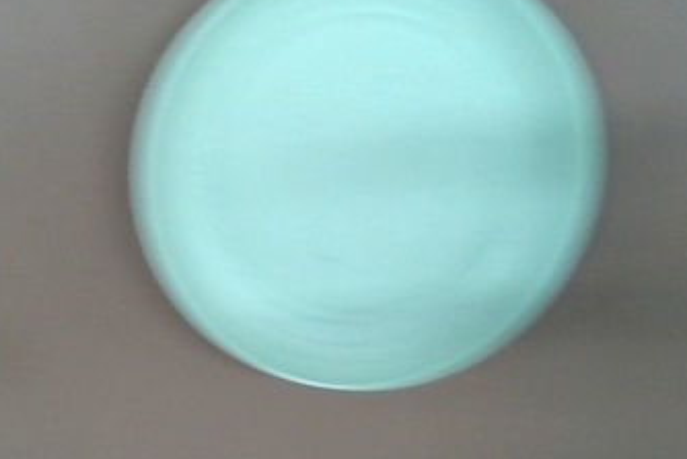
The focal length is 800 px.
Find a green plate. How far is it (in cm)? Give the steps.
Location: (369, 161)
Edges: (130, 164), (601, 164)
Size in pixels = 601 - 130 = 471 px
Real size ≈ 24.1 cm
Distance from the camera = focal length × real size / size in pixels = 800 × 24.1 / 471 = 40.9 cm
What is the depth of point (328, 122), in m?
0.41
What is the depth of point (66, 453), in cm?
47.4
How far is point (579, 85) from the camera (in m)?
0.39
